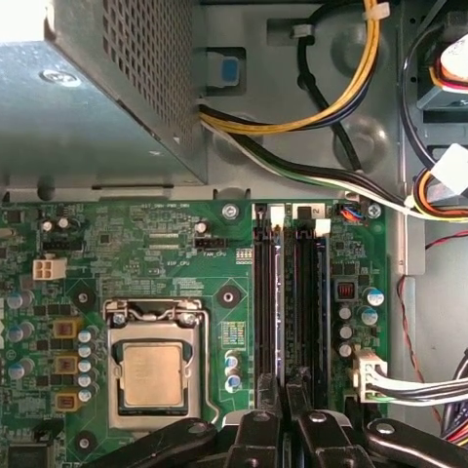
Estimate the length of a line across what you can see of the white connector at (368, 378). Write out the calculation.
Actual size: about 2.3 cm
Edges: (366, 401), (372, 351)
Apparent size = sqrt((372 - 366)^2 + (401 - 351)^2) = 50 px
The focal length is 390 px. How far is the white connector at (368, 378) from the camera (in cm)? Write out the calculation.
Depth = focal length * actual size / apparent size = 390 * 2.3 / 50 = 17.9 cm
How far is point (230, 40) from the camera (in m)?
0.210
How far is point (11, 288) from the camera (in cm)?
20.1
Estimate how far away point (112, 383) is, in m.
0.193
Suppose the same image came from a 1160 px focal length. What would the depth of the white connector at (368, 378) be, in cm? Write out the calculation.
Depth = focal length * actual size / apparent size = 1160 * 2.3 / 50 = 53.4 cm
